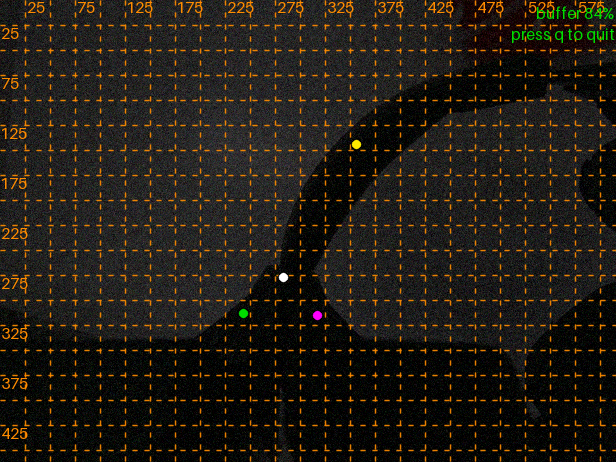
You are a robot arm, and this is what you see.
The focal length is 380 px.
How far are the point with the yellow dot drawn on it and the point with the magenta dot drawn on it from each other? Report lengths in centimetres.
Approximately 4.6 centimeters.
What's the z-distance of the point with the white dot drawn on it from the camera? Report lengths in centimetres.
Approximately 11.4 centimeters.
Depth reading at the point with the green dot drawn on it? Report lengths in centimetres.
Approximately 9.8 centimeters.
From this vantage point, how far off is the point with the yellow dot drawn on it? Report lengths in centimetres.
Approximately 10.1 centimeters.
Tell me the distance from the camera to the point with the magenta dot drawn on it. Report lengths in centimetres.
Approximately 9.6 centimeters.
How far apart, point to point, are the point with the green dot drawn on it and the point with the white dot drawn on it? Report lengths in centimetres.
Approximately 2.0 centimeters.
